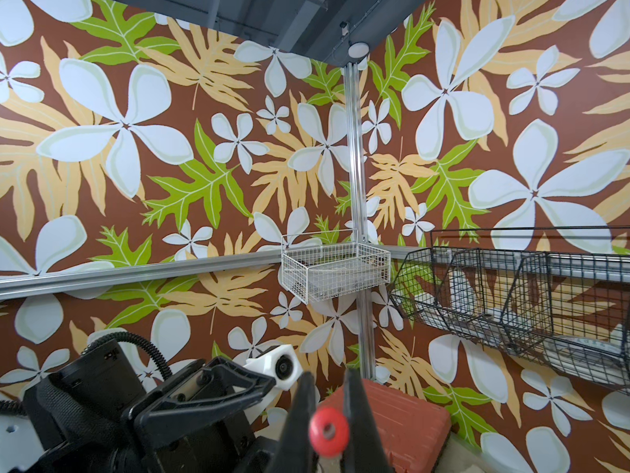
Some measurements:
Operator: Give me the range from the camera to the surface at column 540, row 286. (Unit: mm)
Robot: 436 millimeters
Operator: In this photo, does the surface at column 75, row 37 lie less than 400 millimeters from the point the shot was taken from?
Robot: No
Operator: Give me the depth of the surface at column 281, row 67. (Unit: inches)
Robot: 28.5 inches
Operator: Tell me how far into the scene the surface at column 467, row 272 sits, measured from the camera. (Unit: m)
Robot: 0.558 meters
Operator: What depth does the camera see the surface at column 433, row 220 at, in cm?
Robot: 62.2 centimeters
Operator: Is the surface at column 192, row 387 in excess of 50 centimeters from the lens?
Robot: No
